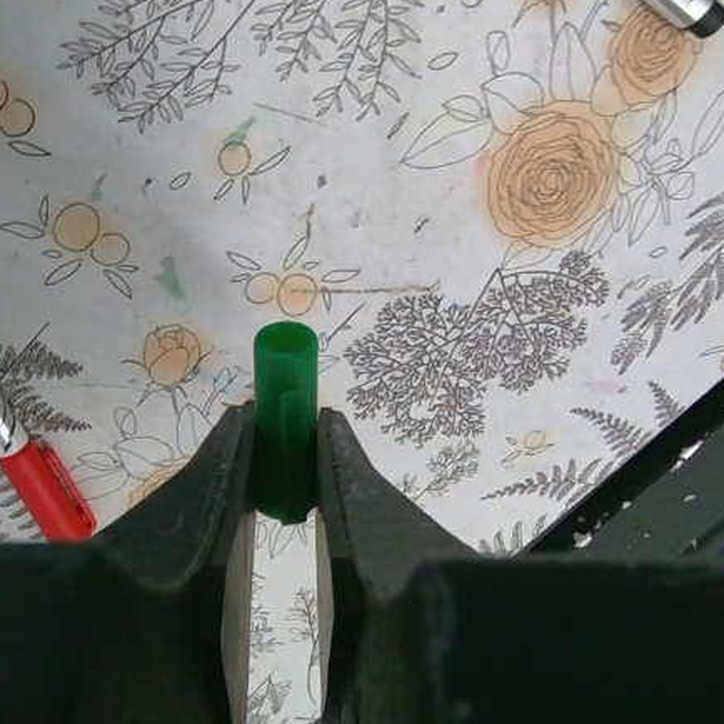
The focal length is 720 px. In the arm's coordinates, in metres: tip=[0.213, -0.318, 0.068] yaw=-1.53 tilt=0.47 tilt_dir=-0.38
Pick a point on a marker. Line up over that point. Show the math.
Marker: at (34, 469)
Spot straight below the gripper: (245, 311)
Gap right in the picture ≈ -0.062 m
Gap up in the picture ≈ -0.041 m
Picture right, in the arm's axes = (cos(yaw), sin(yaw)) = (cos(-1.53), sin(-1.53)) = (0.041, -0.999)
Picture up, in the arm's axes = (-sin(yaw), cos(yaw)) = (0.999, 0.041)
Move = gap right · picture right + gap up · picture up = -0.062 · (0.041, -0.999) + (-0.041) · (0.999, 0.041) = (-0.044, 0.060) m
New position = tip + move = (0.213, -0.318) + (-0.044, 0.060) = (0.169, -0.258) m
Distance to move = √((-0.044)² + 0.060²) = 0.074 m
Lined up to begin with (within 0.02 m)? 0.074 ≥ 0.02, so no
